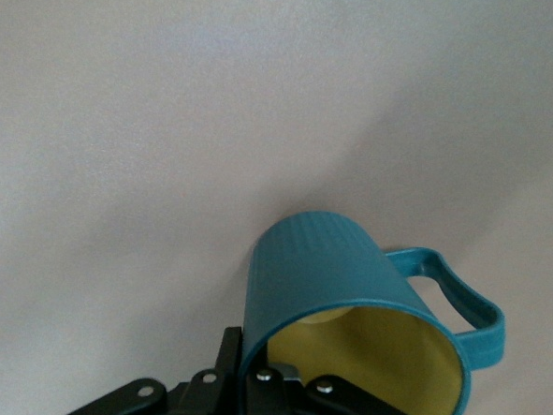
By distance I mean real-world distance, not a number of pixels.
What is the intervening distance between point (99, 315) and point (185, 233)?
8.1cm

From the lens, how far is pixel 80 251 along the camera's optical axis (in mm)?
218

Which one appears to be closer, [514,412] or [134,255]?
[134,255]

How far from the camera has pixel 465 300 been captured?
17.2 centimetres

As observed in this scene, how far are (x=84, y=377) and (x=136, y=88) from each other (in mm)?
197

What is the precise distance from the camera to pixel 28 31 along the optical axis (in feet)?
0.607

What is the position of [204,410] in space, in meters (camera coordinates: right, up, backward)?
(-0.019, -0.054, -0.094)

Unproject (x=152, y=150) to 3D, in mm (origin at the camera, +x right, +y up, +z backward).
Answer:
(-71, 33, -206)

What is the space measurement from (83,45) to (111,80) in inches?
0.84

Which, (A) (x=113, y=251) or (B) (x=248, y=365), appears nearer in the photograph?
(B) (x=248, y=365)

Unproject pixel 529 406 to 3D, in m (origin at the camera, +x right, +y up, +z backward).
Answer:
(0.192, -0.151, -0.274)

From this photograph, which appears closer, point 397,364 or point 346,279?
point 346,279

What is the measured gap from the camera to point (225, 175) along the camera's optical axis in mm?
212

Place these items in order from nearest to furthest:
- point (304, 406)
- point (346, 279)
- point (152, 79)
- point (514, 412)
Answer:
1. point (304, 406)
2. point (346, 279)
3. point (152, 79)
4. point (514, 412)

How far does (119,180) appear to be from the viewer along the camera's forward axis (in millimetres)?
210

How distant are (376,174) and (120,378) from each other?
0.721ft

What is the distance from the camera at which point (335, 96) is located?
0.664 feet

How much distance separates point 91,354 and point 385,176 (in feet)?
0.738

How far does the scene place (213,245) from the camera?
224 mm

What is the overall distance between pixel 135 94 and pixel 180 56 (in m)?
0.032

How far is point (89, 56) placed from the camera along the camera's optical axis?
190mm

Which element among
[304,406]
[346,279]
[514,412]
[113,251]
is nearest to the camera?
[304,406]

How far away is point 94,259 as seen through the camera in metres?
0.220
